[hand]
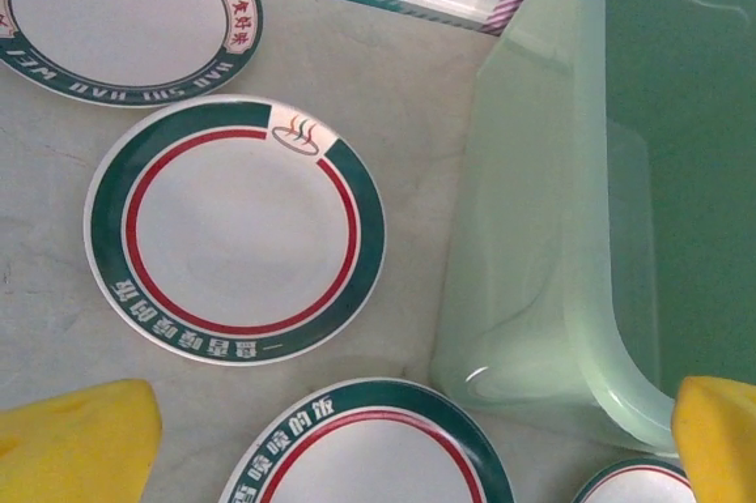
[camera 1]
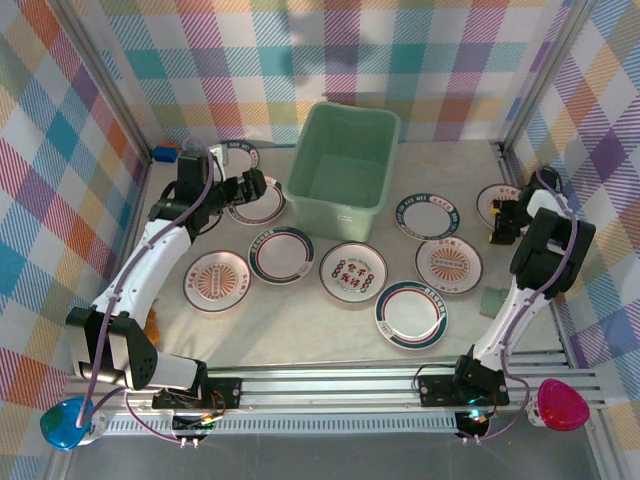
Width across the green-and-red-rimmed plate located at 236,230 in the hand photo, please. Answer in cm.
17.9 cm
